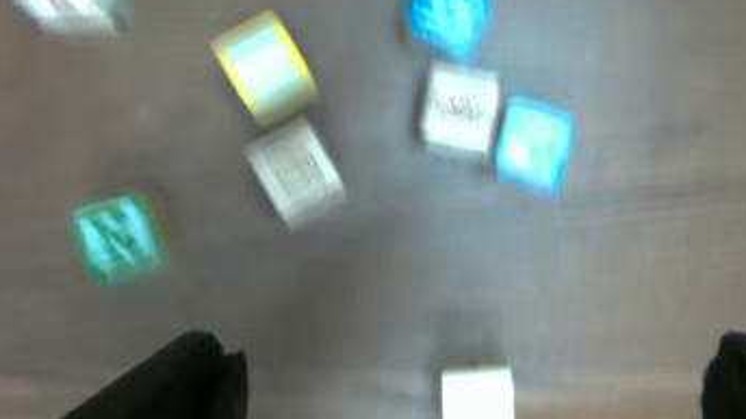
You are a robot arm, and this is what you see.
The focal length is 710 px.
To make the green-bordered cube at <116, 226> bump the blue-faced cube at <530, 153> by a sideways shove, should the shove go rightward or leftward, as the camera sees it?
rightward
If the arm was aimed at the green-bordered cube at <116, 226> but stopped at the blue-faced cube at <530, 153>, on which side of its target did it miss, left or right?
right
